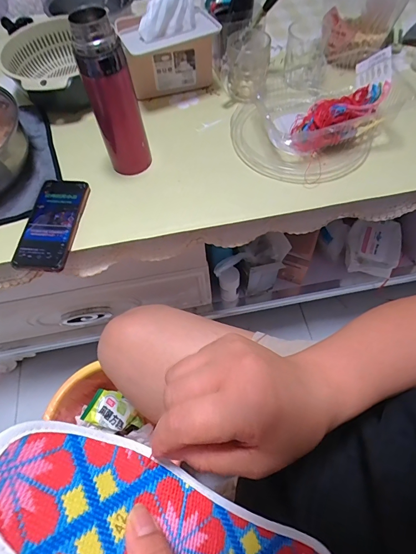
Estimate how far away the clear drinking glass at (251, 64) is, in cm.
61.9
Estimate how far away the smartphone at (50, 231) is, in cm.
50.4
